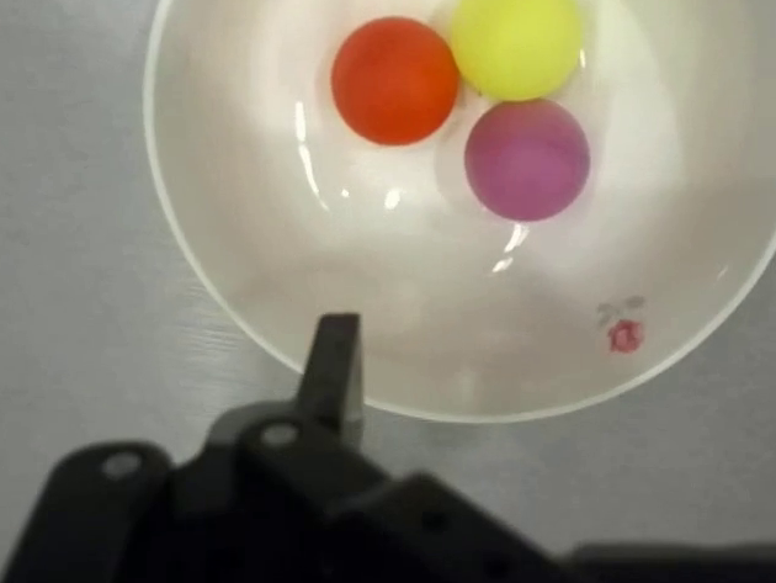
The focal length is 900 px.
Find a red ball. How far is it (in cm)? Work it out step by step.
Position in the image: (396, 80)
Opposite edges: (330, 81), (460, 81)
Size in the image = 460 - 330 = 130 px
Real size ≈ 3.9 cm
Distance from the camera = focal length · real size / size in the image = 900 · 3.9 / 130 = 27.0 cm
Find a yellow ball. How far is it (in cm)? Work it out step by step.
Position in the image: (519, 33)
Opposite edges: (448, 34), (584, 34)
Size in the image = 584 - 448 = 136 px
Real size ≈ 3.9 cm
Distance from the camera = focal length · real size / size in the image = 900 · 3.9 / 136 = 25.8 cm
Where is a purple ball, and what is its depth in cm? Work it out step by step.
Position in the image: (526, 162)
Opposite edges: (464, 166), (590, 157)
Size in the image = √((590 - 464)² + (166 - 157)²) = 126 px
Real size ≈ 3.8 cm
Distance from the camera = focal length · real size / size in the image = 900 · 3.8 / 126 = 27.1 cm
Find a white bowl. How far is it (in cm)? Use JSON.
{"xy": [680, 90], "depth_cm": 27.6}
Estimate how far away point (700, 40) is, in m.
0.262
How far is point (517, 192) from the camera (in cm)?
26.9
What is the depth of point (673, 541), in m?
0.374
